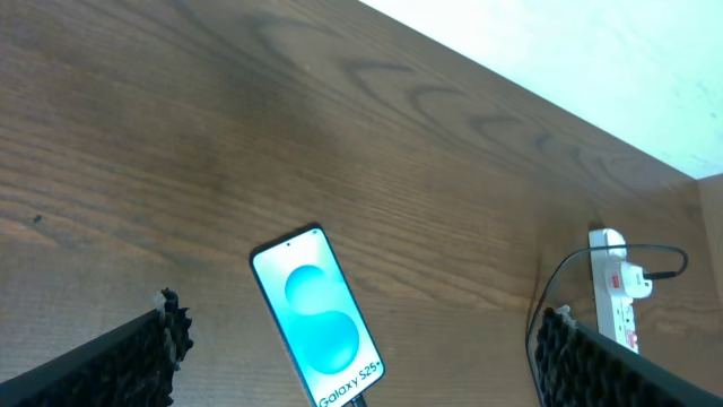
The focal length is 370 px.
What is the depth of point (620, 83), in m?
0.56
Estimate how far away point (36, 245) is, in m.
0.25
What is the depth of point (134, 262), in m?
0.28
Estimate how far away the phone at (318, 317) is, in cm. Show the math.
Real size ~ 7.3 cm
Edges: (282, 334), (355, 301)
Apparent size = sqrt((355 - 282)**2 + (334 - 301)**2) = 80 px
Distance = focal length * real size / apparent size = 370 * 7.3 / 80 = 33.8 cm
